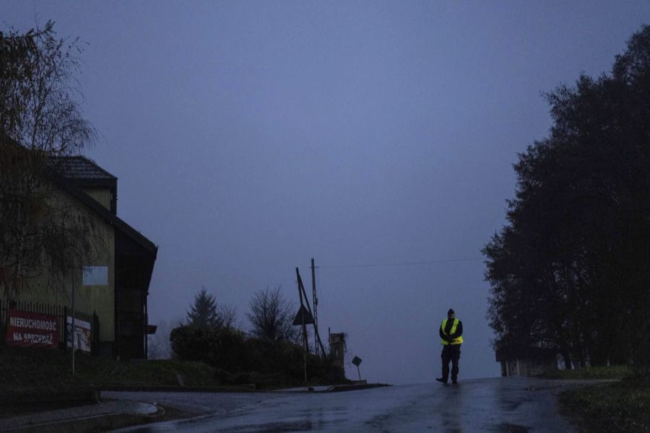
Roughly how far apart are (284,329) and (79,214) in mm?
31251

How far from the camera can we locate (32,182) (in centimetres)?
2066

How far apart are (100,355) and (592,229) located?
1973cm

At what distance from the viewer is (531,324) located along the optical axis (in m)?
52.1

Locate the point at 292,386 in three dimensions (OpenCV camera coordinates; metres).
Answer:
(-1.04, 5.48, 29.41)

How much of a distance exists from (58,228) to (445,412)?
45.3ft

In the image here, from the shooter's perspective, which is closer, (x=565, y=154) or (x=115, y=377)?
(x=115, y=377)

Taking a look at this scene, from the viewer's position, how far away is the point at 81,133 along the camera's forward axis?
23.5m

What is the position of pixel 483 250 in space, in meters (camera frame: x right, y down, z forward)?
(9.68, 2.09, 55.75)

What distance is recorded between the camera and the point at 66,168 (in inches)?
974

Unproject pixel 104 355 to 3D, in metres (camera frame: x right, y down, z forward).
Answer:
(-9.06, 5.71, 37.50)

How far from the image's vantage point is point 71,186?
30.7 metres

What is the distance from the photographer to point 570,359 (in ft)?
177

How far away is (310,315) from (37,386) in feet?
45.8

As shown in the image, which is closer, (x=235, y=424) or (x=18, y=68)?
(x=235, y=424)

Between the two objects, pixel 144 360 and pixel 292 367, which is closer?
pixel 144 360

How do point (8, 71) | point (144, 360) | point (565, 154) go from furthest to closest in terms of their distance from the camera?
point (565, 154), point (144, 360), point (8, 71)

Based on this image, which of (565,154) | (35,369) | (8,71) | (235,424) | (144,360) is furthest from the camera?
(565,154)

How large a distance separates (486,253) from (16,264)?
38563 millimetres

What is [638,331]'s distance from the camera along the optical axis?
13.6 m

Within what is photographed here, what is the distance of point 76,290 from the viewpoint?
36.7m

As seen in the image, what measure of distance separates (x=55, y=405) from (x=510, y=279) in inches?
1650

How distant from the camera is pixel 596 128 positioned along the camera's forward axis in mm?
35375
